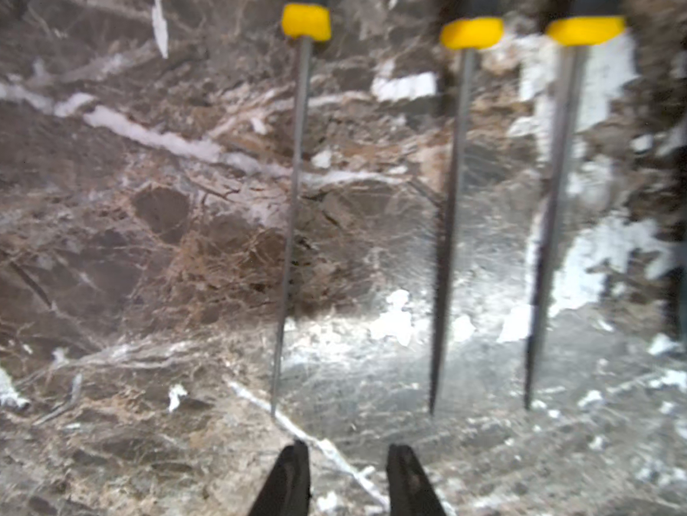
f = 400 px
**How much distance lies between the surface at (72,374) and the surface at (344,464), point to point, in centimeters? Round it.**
10 cm

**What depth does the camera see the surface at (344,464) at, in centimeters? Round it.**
15 cm

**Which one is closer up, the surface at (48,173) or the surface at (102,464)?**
the surface at (48,173)

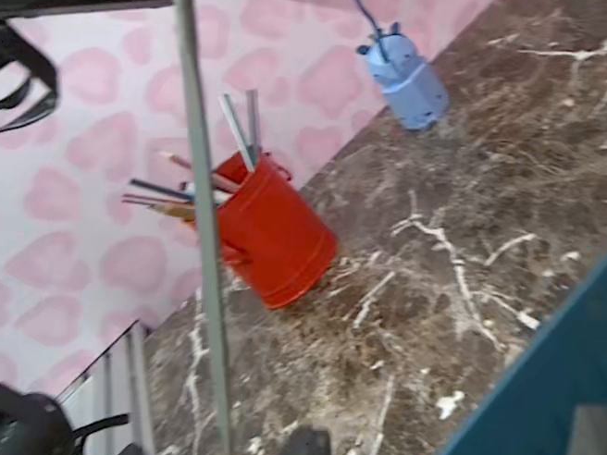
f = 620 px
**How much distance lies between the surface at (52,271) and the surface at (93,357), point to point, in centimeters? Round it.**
11 cm

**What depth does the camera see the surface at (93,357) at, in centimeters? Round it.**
83 cm

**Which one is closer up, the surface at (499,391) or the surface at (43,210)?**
the surface at (499,391)

